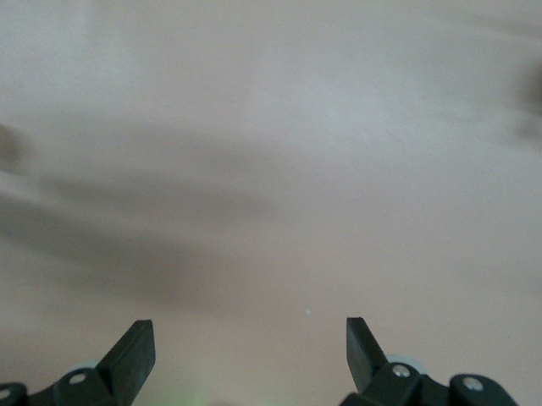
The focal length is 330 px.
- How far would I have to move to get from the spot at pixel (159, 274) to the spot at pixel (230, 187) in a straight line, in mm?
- 216 mm
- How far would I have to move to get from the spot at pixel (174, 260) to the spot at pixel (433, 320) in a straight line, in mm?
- 487 mm
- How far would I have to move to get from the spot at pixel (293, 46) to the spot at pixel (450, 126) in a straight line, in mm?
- 278 mm
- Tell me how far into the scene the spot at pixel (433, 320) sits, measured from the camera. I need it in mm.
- 596 mm
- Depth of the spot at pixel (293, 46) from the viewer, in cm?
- 50.2 cm
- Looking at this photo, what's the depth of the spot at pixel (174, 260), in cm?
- 59.8 cm
